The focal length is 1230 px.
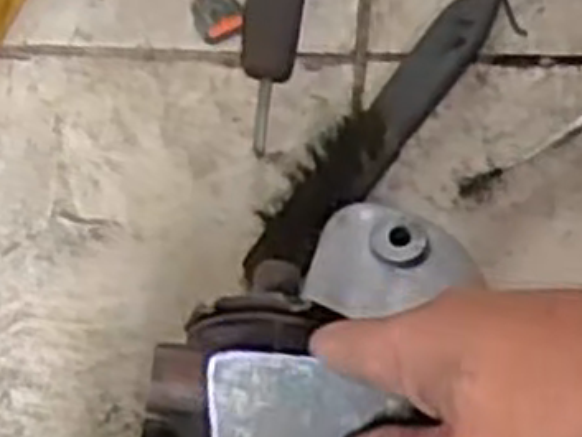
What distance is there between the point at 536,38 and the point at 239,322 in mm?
316

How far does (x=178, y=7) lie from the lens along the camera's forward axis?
0.742 m

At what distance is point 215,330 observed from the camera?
0.496 m

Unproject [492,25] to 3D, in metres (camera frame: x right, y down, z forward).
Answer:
(0.120, -0.114, 0.719)

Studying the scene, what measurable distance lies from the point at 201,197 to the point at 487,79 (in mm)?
179

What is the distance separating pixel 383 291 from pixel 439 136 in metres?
0.151

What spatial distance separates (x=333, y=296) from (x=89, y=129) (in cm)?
21.5

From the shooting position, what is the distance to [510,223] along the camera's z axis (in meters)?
0.669

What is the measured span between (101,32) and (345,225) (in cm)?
23.8

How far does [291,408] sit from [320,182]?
0.221 m

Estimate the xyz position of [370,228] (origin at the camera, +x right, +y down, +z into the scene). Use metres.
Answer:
(0.038, 0.005, 0.590)

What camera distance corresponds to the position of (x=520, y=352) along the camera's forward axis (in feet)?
1.290

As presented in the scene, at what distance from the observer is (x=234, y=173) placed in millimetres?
699

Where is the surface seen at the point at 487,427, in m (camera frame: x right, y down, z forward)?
(0.063, 0.067, 0.397)

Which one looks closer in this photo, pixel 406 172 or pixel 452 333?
pixel 452 333

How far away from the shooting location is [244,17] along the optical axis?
72.7 centimetres

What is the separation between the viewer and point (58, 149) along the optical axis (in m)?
0.719

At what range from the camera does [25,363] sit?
26.07 inches

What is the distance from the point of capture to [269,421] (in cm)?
44.8
